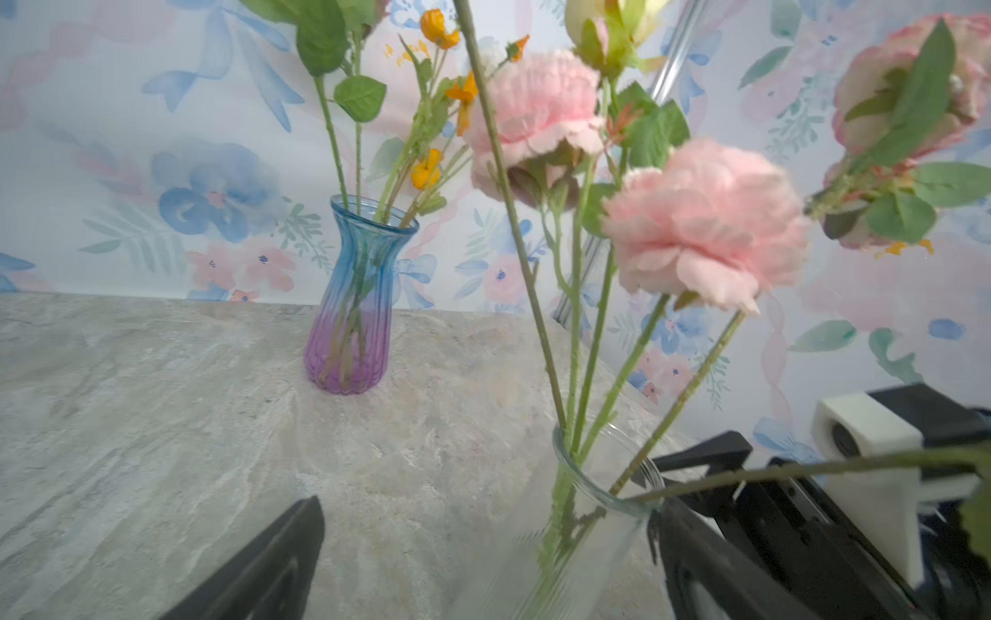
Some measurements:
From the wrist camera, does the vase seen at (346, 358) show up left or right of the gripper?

Left.

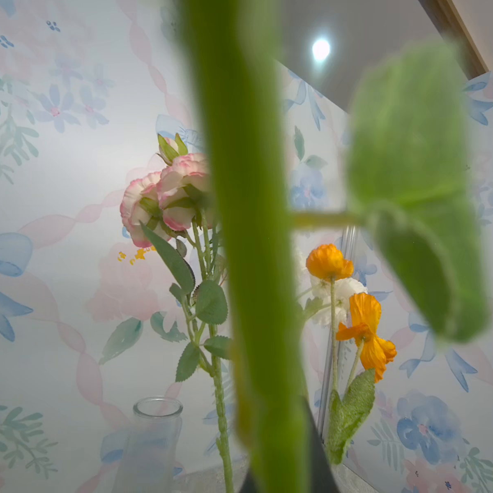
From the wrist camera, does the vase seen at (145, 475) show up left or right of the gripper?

Left.

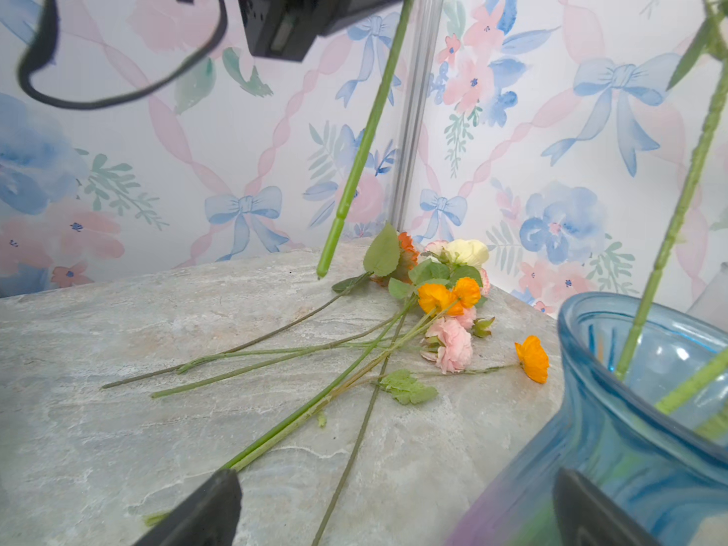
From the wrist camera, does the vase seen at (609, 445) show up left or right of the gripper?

Right.

